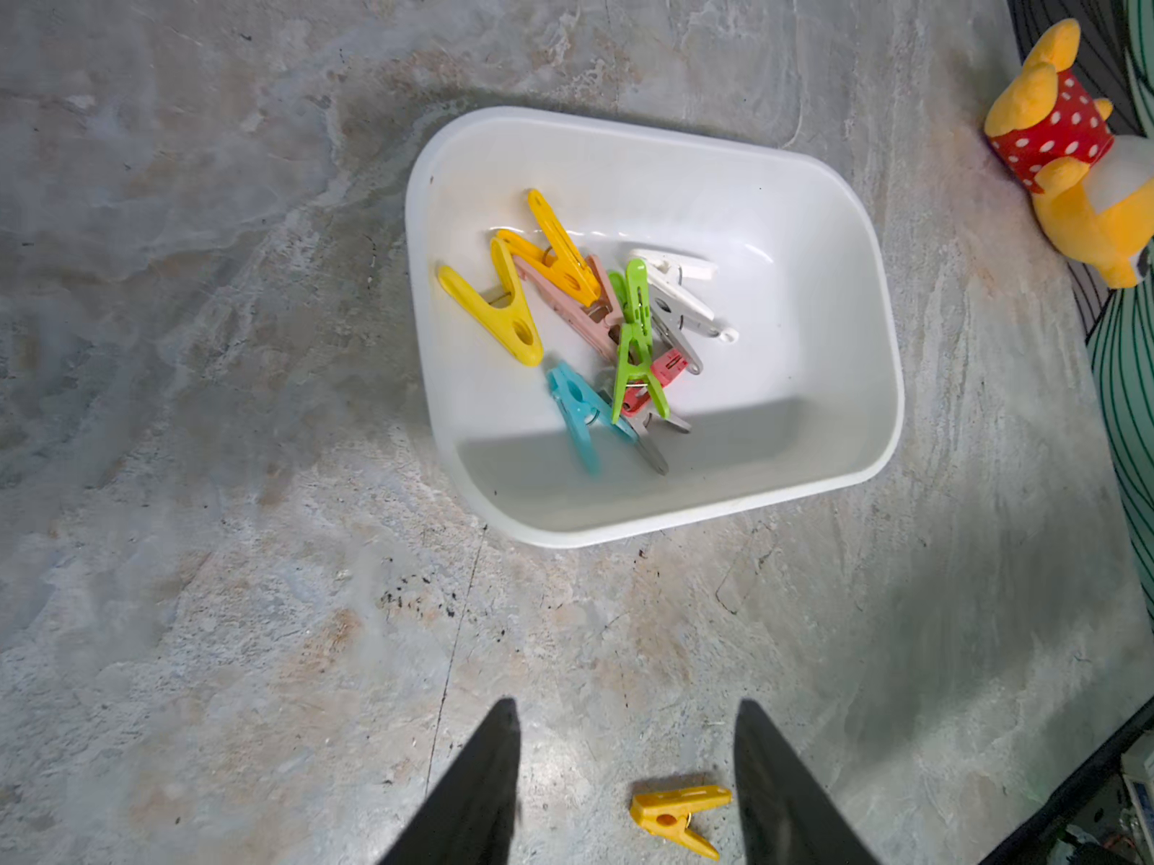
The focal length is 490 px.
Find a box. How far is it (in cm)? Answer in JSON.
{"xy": [790, 315], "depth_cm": 32.7}
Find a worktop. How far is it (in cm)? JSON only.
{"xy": [168, 450], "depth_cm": 18.9}
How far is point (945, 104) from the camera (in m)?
0.437
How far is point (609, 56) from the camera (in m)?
0.296
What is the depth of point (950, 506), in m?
0.378
